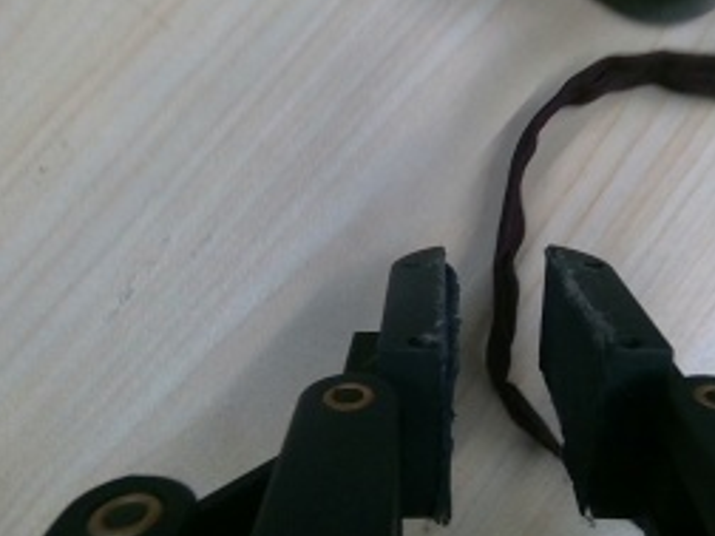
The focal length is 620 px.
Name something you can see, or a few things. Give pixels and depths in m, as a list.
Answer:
- strap (509, 262): 0.120 m

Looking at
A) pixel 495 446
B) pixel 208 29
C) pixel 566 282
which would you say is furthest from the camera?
pixel 208 29

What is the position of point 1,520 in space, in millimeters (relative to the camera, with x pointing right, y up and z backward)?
(-70, -50, -134)

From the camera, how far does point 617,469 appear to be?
74 millimetres

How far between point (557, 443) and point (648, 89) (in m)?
0.075

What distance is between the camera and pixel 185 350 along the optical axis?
0.131 meters

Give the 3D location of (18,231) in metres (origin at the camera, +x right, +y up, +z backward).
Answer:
(-0.071, 0.008, -0.141)

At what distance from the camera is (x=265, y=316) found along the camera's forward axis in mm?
129

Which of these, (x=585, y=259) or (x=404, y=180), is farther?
(x=404, y=180)

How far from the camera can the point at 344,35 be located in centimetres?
13.3

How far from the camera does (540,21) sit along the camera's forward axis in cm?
12.6

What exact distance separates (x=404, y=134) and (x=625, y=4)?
2.08 inches

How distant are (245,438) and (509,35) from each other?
0.326ft

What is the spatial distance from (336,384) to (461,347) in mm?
52

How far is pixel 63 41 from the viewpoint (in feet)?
0.474

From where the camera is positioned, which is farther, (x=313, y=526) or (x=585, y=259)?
(x=585, y=259)

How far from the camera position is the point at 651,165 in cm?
11.9

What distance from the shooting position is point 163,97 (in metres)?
0.139
